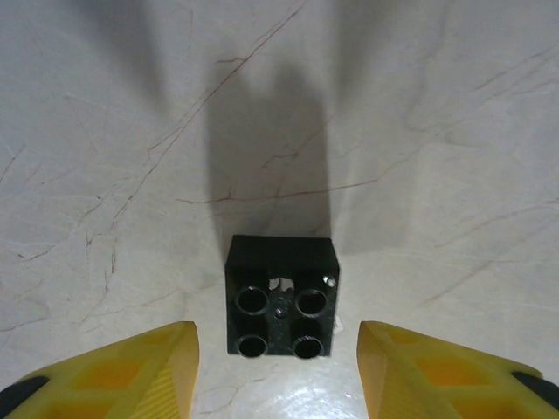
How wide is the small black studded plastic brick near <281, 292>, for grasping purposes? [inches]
1.2
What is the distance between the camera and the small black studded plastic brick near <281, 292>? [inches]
3.8
